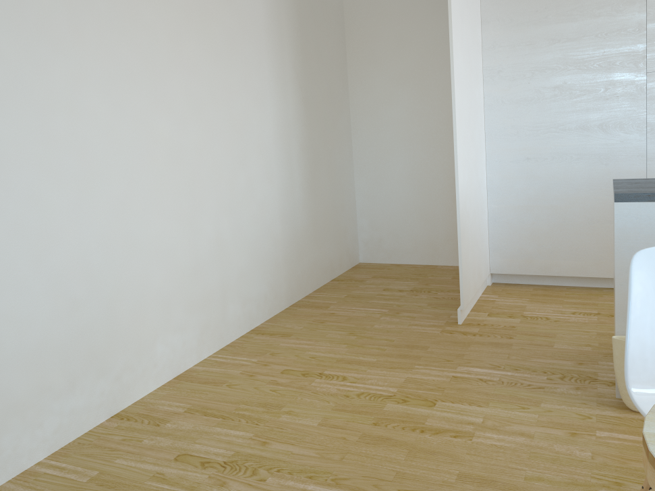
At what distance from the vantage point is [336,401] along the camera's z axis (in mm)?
2963

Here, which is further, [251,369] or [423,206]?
[423,206]

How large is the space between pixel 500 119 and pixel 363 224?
1.79 meters

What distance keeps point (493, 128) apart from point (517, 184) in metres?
0.46

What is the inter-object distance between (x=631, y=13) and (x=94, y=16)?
135 inches

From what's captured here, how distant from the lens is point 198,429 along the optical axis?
9.16 ft

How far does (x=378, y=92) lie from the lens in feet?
17.8

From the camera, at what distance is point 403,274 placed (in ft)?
17.4

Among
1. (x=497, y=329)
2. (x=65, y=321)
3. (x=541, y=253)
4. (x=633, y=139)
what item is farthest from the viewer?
(x=541, y=253)

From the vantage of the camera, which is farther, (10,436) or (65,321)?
(65,321)

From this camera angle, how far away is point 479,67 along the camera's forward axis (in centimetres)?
433

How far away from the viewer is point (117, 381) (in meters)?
3.01

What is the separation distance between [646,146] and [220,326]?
313 centimetres

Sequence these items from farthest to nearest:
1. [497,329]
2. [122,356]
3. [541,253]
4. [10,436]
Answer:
1. [541,253]
2. [497,329]
3. [122,356]
4. [10,436]

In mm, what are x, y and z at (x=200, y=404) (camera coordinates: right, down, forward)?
(-636, 790, 3043)

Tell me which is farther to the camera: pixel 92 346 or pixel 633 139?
pixel 633 139

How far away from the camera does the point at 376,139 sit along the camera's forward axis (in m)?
5.54

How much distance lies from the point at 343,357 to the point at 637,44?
9.51ft

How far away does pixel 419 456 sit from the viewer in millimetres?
2439

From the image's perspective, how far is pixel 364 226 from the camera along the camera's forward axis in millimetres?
5771

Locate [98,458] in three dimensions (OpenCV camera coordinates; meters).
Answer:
(-0.97, 0.90, 2.61)

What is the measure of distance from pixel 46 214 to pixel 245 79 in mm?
1804

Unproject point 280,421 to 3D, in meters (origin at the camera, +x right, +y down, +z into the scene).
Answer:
(-0.21, 0.81, 2.81)
